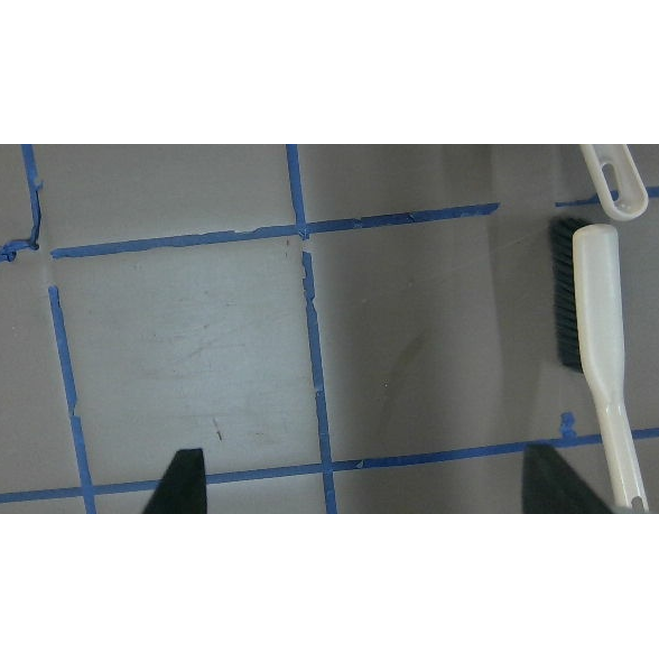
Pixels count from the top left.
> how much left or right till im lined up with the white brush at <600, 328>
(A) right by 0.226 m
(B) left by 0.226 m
A
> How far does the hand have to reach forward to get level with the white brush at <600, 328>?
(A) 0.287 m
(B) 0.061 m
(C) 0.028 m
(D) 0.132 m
A
